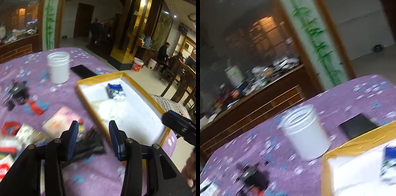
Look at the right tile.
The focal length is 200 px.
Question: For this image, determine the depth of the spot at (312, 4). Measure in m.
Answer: 1.376 metres

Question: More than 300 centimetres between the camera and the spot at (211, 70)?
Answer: no

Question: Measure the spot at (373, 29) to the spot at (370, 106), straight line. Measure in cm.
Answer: 428.1 centimetres

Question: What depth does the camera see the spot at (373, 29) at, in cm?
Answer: 422.4 centimetres

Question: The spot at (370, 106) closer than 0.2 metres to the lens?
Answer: no

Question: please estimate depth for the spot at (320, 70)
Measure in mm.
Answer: 1538 millimetres

